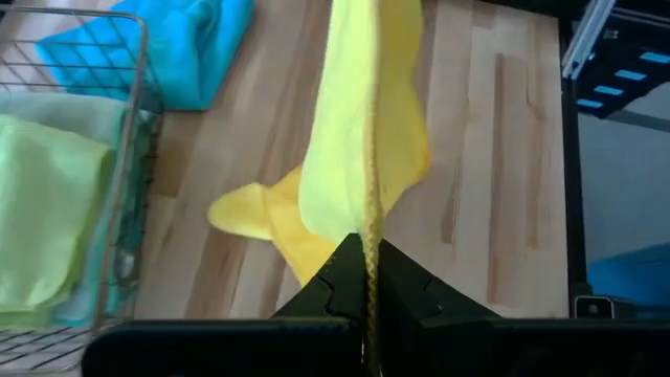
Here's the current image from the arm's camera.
**The point at (653, 41): how much farther than the point at (132, 276) (m)? Number only.**
0.172

**How far away does the point at (626, 307) sit from the point where this was shot (m)? Number only.**
0.327

**how far is the point at (653, 41) from the point at (282, 315) in real life
[m] Number only.**
0.705

**Next: depth of the point at (605, 300) minus depth of the point at (282, 315). [m] Number only.**
0.275

